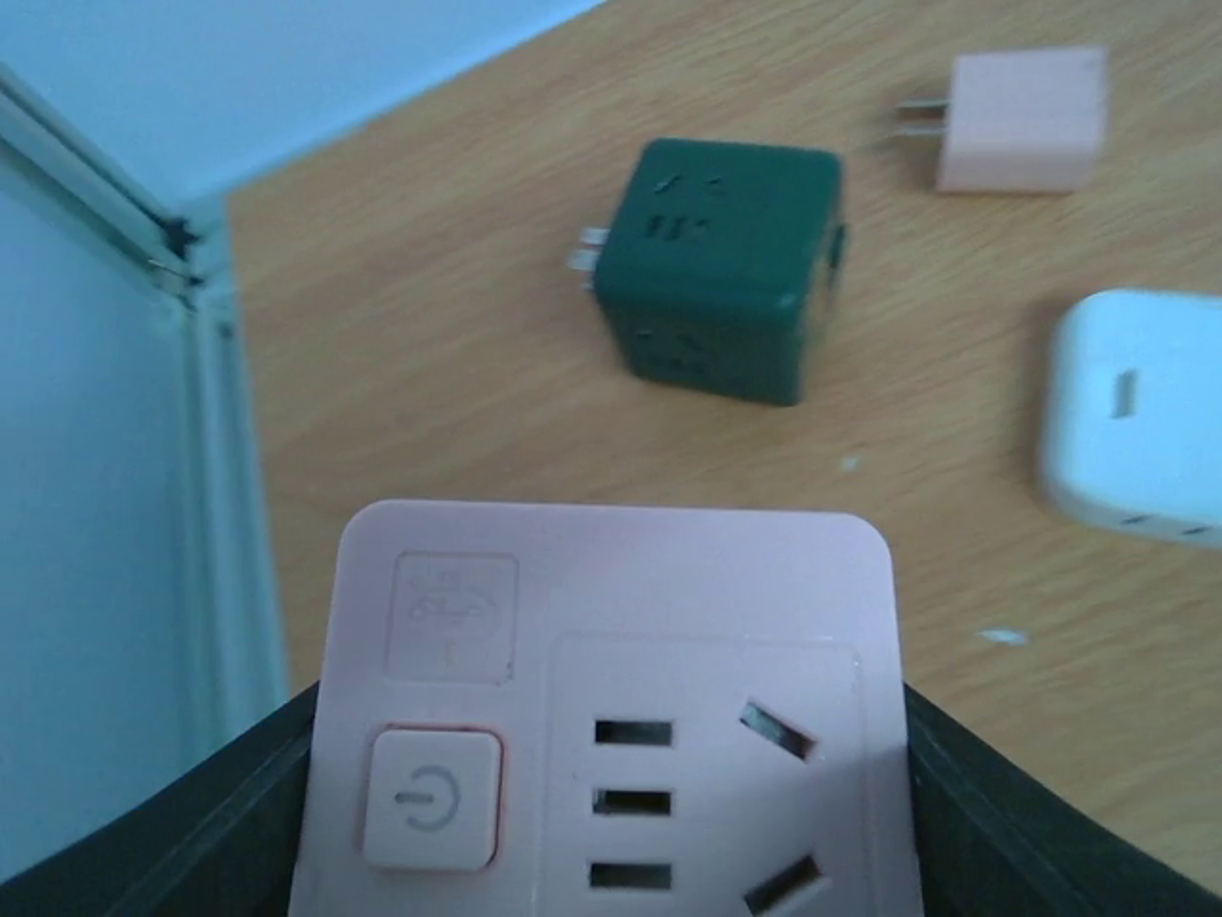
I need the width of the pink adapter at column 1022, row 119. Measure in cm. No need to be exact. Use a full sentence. In reality, the pink adapter at column 1022, row 119 is 4 centimetres wide.
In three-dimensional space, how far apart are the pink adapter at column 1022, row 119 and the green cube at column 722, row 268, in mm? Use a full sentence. As the crow flies, the pink adapter at column 1022, row 119 to the green cube at column 722, row 268 is 112 millimetres.
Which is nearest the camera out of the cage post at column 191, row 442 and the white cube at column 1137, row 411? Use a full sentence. Of the two, the cage post at column 191, row 442 and the white cube at column 1137, row 411, the one nearest the camera is the white cube.
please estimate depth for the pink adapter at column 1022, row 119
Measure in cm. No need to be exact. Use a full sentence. The range from the camera to the pink adapter at column 1022, row 119 is 22 centimetres.
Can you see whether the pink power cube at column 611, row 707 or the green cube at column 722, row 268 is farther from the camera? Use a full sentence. Measured from the camera, the farther of the pink power cube at column 611, row 707 and the green cube at column 722, row 268 is the green cube.
